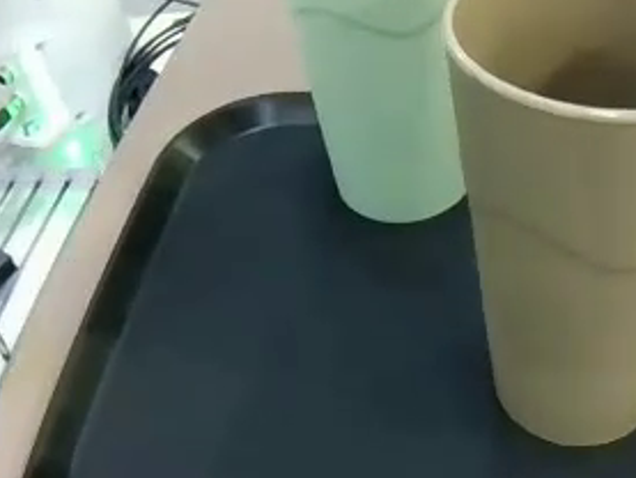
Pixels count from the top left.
The estimated depth of point column 17, row 299 from the camera is 60.3 cm.
The distance from point column 47, row 3 to point column 545, row 122 is 56.8 cm.
Point column 441, row 350 sits 32.4 cm from the camera.
